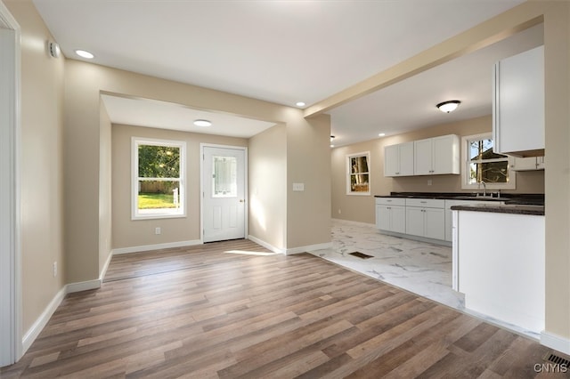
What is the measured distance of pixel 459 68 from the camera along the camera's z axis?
2.86 m

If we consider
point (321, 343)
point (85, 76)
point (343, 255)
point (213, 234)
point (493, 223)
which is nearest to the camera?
point (321, 343)

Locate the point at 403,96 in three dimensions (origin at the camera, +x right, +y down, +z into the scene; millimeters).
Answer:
(1876, -1469, 3703)

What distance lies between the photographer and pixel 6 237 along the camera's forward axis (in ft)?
4.99

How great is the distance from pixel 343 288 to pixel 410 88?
2.93 m

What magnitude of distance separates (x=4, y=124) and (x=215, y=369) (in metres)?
2.10

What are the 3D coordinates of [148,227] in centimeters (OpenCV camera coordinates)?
(-269, 75, 462)

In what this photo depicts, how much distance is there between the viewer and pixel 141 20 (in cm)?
203

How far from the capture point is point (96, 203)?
2734 millimetres

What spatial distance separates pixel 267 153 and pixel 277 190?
2.87ft

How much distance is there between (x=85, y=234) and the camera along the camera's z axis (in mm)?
2691

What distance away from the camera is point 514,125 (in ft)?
6.51

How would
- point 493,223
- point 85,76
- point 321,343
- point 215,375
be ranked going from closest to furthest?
point 215,375, point 321,343, point 493,223, point 85,76

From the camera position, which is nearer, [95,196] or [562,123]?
[562,123]

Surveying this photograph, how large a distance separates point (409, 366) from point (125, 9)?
3.40 m

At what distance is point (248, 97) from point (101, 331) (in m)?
3.30

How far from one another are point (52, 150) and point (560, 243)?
427cm

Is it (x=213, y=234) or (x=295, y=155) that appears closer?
(x=295, y=155)

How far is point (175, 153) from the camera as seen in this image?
4.99 m

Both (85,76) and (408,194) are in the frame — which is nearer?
(85,76)

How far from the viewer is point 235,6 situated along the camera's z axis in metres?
1.88

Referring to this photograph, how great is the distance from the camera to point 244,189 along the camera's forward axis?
5.59 meters

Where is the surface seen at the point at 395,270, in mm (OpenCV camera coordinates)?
(1575, 1145, 3332)
